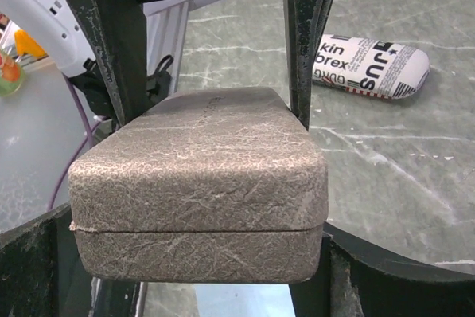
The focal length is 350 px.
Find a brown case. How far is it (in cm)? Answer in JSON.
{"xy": [199, 187], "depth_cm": 8.1}
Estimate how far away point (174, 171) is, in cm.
8.2
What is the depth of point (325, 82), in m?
0.42
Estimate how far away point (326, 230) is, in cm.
10.1
